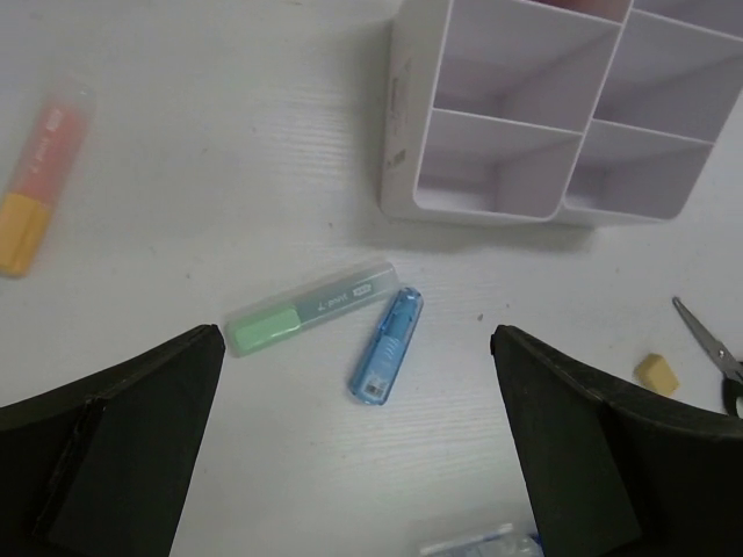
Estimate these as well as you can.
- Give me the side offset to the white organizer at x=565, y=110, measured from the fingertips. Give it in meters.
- 0.118 meters right, roughly.
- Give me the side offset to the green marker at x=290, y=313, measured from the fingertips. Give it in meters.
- 0.048 meters left, roughly.
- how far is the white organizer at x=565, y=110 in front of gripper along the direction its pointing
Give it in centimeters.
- Roughly 16.4 centimeters.
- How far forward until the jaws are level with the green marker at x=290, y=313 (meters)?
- 0.087 meters ahead.
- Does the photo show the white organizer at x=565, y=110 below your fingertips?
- No.
